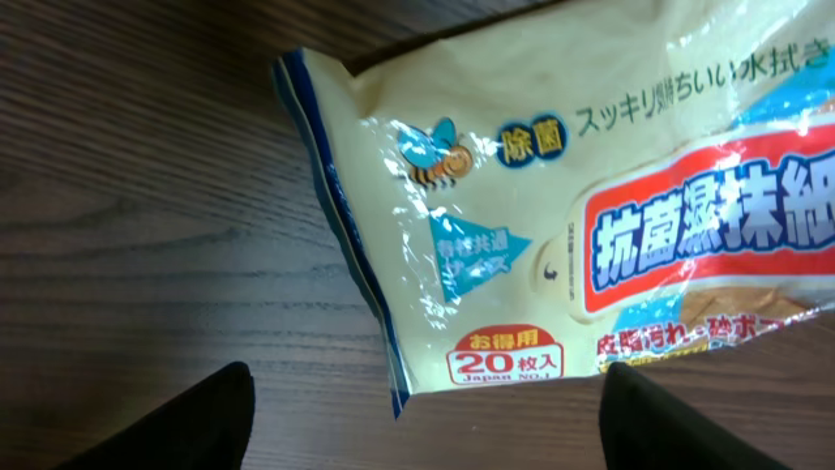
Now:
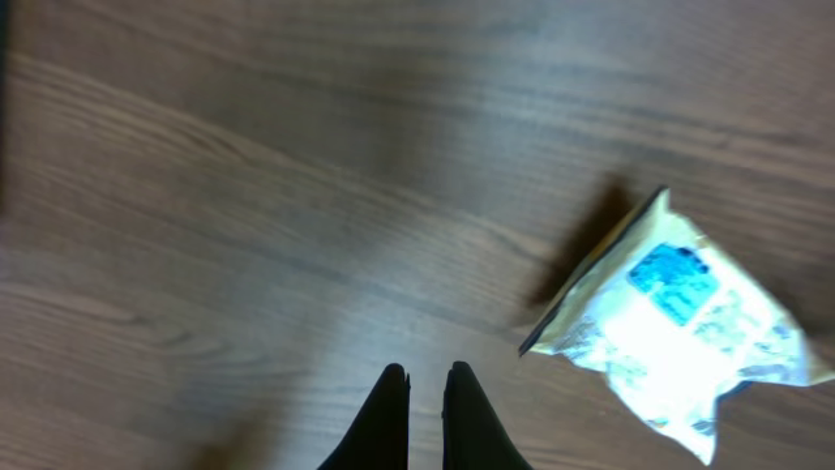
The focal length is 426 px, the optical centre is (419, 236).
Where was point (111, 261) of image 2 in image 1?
out of view
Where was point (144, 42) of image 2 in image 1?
out of view
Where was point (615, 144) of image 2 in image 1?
out of view
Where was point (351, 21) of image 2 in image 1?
out of view
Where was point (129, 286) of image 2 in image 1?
out of view
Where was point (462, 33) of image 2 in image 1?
out of view
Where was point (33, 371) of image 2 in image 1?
out of view
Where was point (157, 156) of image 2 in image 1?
out of view
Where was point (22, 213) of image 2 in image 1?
out of view
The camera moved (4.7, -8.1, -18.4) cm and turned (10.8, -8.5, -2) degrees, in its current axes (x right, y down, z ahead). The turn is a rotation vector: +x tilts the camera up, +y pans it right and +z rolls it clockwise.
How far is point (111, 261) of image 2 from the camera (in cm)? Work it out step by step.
In image 1: out of view, so can't triangulate
Estimated depth ≈ 30.7 cm
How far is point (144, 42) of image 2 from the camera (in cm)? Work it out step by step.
In image 1: out of view, so can't triangulate
Estimated depth ≈ 25.4 cm
